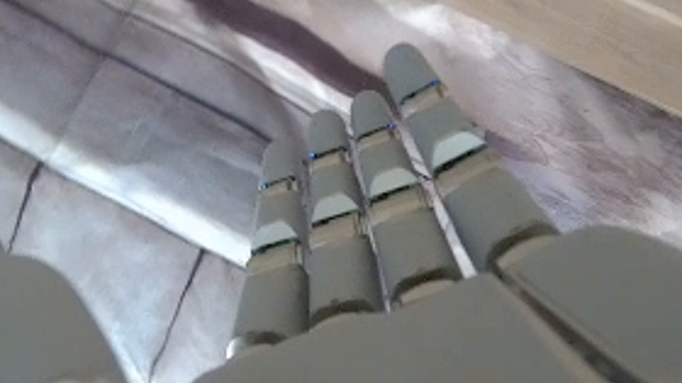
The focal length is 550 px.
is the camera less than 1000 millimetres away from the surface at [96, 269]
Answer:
Yes.
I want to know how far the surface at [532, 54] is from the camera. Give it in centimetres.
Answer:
Roughly 55.2 centimetres.
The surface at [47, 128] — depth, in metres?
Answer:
Roughly 0.525 metres.
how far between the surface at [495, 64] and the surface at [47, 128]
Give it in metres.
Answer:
Roughly 0.455 metres.
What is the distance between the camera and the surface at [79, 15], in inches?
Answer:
Roughly 21.4 inches.
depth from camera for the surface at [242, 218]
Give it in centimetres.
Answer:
Roughly 53.0 centimetres.
